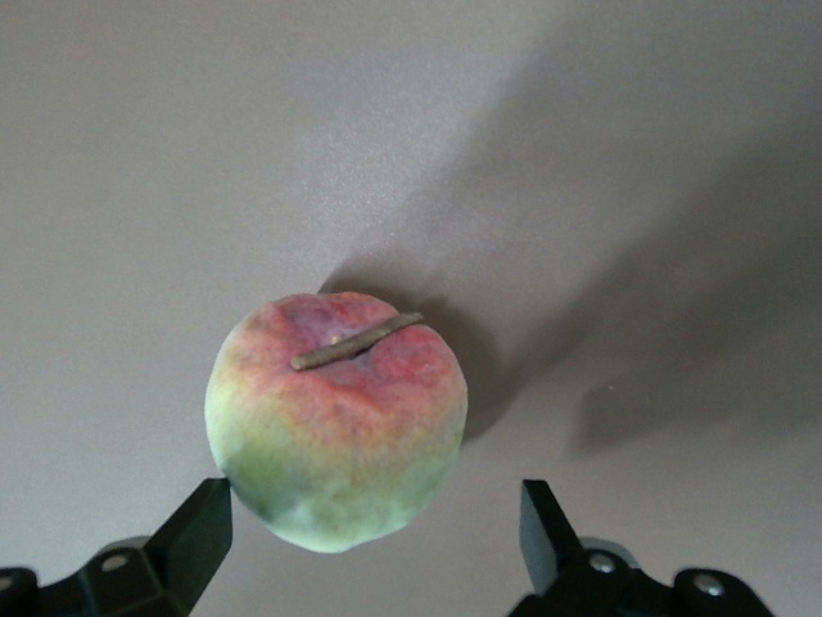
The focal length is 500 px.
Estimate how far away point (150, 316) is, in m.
0.21
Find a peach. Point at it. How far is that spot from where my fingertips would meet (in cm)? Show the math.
Where the fingertips would meet: pixel (381, 491), depth: about 16.4 cm
Peach: pixel (338, 418), depth: about 13.1 cm
Ahead = object depth - fingertip depth = 13.1 - 16.4 = -3.3 cm
Right of the fingertips: about -0.9 cm
Down from the fingertips: about -3.1 cm
Straight-line distance = sqrt(ahead^2 + right^2 + down^2) = sqrt((-3.3)^2 + (-0.9)^2 + (-3.1)^2) = 4.6 cm
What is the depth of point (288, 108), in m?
0.17
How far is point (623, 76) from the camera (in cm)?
14.3
